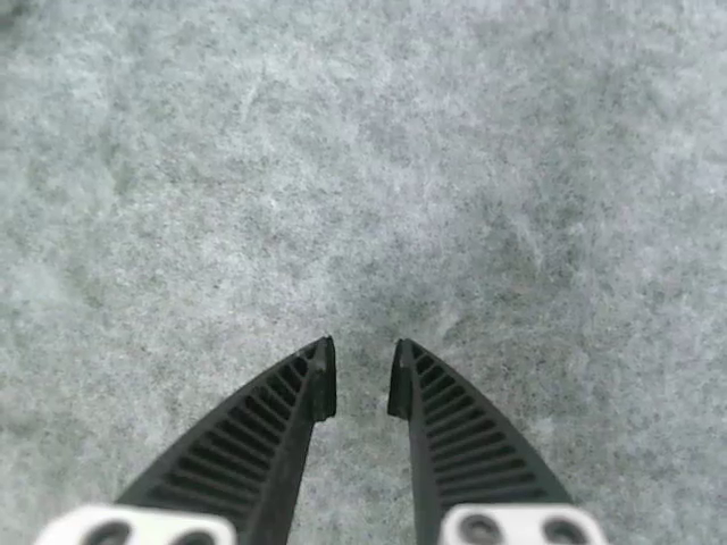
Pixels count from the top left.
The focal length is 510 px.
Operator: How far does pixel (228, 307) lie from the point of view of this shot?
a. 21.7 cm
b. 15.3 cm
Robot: b.
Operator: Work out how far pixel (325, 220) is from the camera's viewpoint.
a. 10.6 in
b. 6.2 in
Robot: b.
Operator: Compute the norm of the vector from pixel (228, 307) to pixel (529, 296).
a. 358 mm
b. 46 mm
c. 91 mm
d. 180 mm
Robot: c.
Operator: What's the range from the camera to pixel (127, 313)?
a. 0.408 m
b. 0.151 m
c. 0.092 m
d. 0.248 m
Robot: b.
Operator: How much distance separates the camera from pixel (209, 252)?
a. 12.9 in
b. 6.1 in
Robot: b.
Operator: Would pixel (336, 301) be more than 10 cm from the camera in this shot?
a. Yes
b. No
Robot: a.
